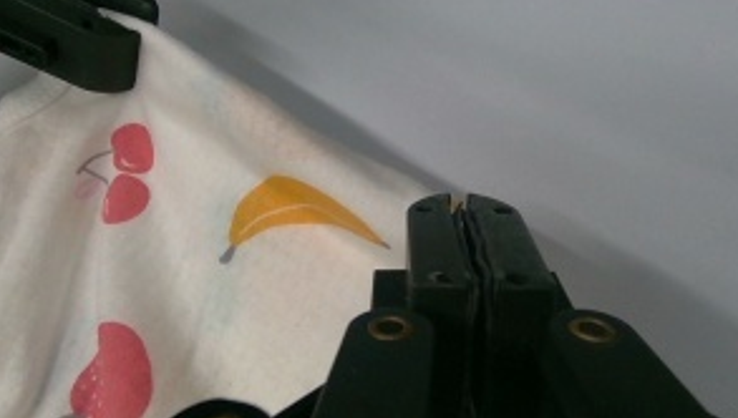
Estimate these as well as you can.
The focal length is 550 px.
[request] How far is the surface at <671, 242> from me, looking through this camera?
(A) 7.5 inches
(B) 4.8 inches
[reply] B
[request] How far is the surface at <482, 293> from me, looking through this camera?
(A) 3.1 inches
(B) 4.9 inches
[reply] A
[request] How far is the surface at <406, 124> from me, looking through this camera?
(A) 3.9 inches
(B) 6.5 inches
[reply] B
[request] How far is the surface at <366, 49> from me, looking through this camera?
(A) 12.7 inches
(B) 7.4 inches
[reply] B
